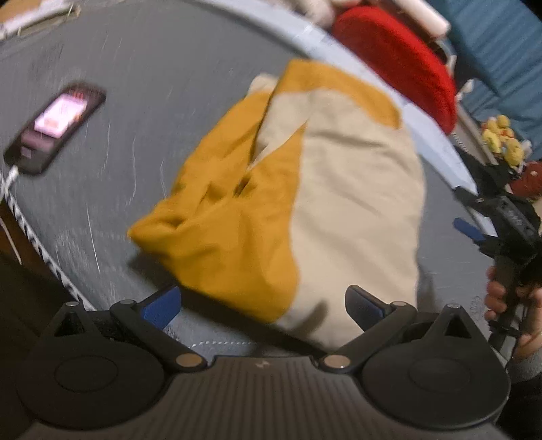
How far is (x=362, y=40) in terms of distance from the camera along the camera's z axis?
0.622 meters

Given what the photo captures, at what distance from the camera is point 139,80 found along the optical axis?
12.46 inches

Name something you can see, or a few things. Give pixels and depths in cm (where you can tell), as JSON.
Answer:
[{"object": "folded garment", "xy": [288, 190]}, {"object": "grey quilted bed", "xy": [142, 102], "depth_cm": 30.5}, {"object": "lit phone", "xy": [58, 125]}]

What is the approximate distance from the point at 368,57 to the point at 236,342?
89.2 cm

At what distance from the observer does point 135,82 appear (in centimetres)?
31.1

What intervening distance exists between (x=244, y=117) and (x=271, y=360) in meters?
0.243

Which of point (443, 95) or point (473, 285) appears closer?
point (473, 285)

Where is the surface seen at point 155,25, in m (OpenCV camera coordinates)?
(-0.261, -0.461, 0.389)

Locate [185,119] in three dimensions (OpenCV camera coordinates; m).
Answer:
(-0.121, -0.153, 0.324)

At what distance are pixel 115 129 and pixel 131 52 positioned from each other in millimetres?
210

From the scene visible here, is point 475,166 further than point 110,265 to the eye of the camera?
Yes

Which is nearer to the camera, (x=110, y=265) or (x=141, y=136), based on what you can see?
(x=110, y=265)

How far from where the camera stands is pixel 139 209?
24.8 centimetres

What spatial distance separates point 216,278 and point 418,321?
0.446 ft

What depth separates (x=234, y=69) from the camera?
419 millimetres

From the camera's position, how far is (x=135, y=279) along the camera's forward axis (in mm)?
217

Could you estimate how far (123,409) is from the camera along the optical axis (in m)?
0.036

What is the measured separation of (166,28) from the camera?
1.299 ft
